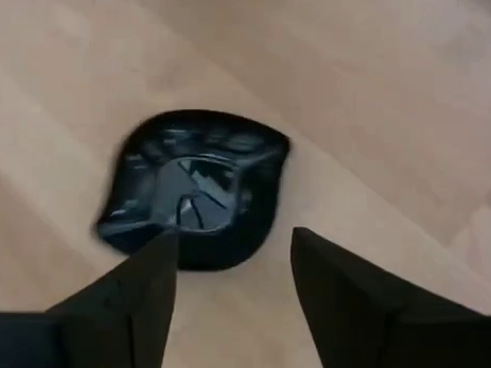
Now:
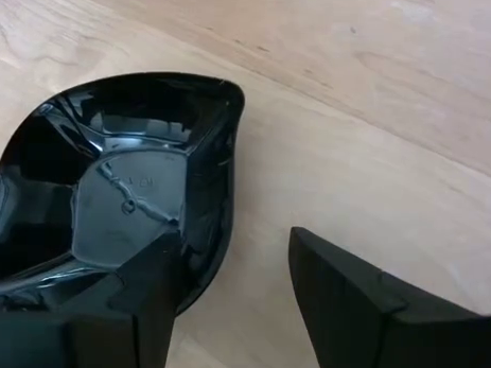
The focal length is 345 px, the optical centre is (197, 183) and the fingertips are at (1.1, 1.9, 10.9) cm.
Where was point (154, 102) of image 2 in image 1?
[230, 134]
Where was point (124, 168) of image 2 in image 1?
[198, 166]
